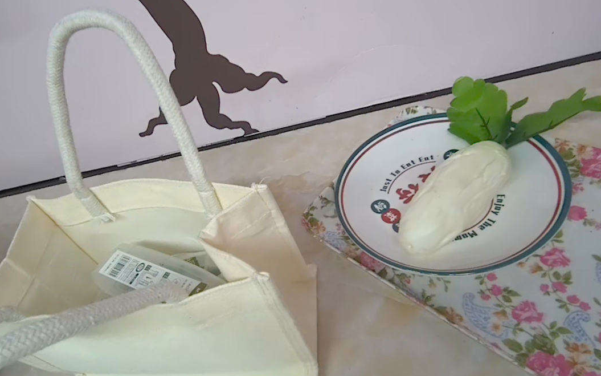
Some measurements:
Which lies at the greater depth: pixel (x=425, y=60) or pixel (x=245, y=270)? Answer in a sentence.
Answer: Between pixel (x=245, y=270) and pixel (x=425, y=60), the one that lies farther from the camera is pixel (x=425, y=60).
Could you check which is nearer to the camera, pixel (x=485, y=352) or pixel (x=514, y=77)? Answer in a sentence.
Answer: Looking at pixel (x=485, y=352) and pixel (x=514, y=77), what sits nearer the lens is pixel (x=485, y=352).
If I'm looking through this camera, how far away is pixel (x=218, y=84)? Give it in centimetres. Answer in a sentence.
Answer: Looking through the camera, pixel (x=218, y=84) is about 56.1 cm away.
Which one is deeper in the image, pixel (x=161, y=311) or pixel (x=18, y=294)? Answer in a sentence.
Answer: Comparing how far pixel (x=18, y=294) and pixel (x=161, y=311) are from the camera, the farther is pixel (x=18, y=294).
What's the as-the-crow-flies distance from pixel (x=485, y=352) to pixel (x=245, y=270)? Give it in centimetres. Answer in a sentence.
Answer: A straight line from pixel (x=485, y=352) to pixel (x=245, y=270) would be 19.8 cm long.
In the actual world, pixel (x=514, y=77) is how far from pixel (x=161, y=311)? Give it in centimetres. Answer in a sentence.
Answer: As the crow flies, pixel (x=514, y=77) to pixel (x=161, y=311) is 51.4 cm.
